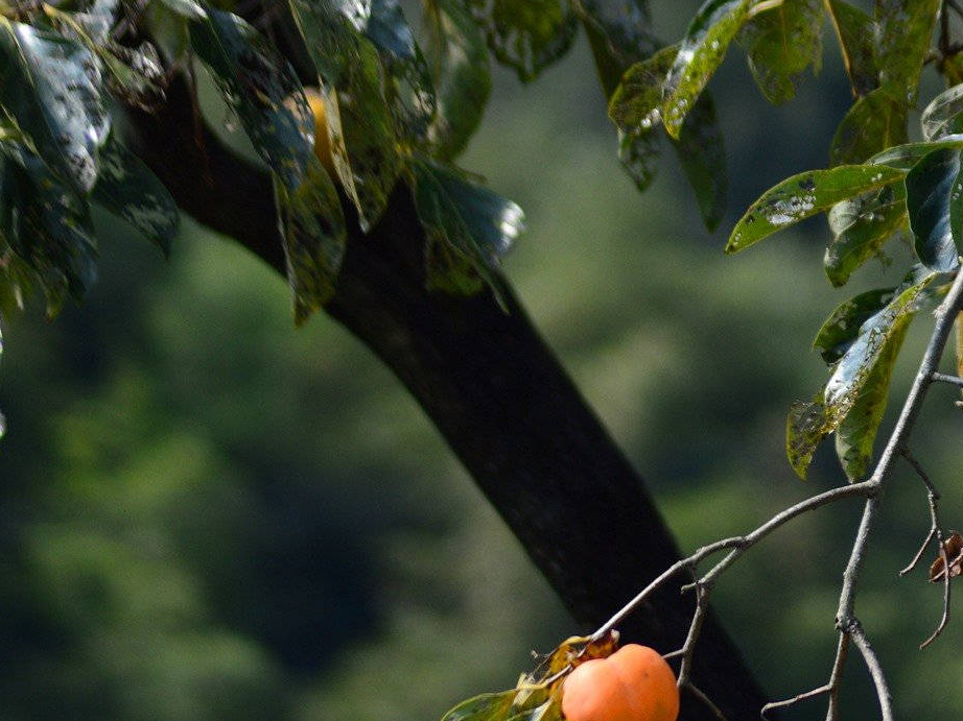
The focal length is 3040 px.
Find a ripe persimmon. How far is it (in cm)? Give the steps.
Pixel: (620, 699)
Endpoints: (560, 712), (676, 688)
Span in pixels = √((676 − 560)² + (712 − 688)²) = 118 px
Actual span ≈ 5.1 cm
Depth = focal length × actual span / span in pixels = 3040 × 5.1 / 118 = 131.4 cm
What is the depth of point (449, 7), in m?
1.753
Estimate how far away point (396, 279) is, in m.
1.638
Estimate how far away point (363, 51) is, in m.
1.386
